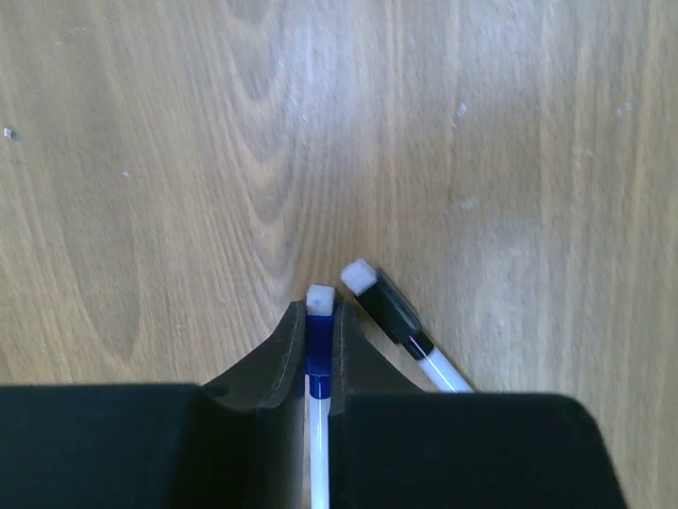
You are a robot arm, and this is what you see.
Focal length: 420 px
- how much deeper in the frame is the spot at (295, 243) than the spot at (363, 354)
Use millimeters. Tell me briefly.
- Estimated 54 mm.
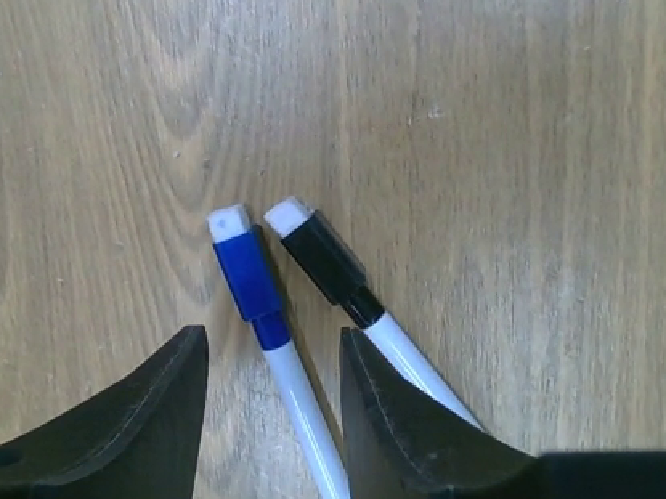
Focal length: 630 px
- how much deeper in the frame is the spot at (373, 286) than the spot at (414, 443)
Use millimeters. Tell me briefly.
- Estimated 98 mm.
